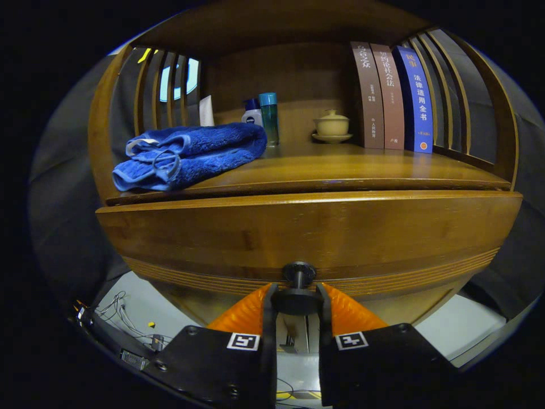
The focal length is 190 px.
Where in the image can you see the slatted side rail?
(459, 96)

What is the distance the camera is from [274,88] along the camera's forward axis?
1.246ft

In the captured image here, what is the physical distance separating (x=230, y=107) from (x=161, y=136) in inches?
10.68

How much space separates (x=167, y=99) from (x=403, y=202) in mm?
440

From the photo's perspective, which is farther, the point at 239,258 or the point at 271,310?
the point at 239,258

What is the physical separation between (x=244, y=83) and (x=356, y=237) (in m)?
0.492

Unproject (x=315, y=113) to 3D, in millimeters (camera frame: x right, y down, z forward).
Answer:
(96, -255, 396)

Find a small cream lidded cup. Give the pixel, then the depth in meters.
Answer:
(332,123), 0.318 meters

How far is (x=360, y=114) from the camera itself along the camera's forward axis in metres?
0.265

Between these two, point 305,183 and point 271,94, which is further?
point 271,94

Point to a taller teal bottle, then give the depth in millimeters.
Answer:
(269, 118), 356 millimeters

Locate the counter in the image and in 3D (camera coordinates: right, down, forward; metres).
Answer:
(340, 167), at (0.060, -0.039, 0.156)

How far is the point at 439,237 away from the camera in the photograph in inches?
3.97

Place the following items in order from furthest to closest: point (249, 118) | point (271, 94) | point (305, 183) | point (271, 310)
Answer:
point (249, 118), point (271, 94), point (305, 183), point (271, 310)

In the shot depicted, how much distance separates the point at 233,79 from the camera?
38.1 centimetres

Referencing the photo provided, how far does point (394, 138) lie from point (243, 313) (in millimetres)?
343

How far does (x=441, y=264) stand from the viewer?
0.359ft

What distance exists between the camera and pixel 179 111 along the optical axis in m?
0.334

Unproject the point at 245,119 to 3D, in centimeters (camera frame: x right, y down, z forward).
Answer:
(-6.9, -22.8, 39.1)

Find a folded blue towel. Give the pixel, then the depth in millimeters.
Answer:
[189,154], 165 millimeters

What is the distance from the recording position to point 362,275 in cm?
12.7

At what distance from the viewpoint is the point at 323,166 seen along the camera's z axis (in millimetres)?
166

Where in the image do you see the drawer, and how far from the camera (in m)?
(306,233), 0.119 m
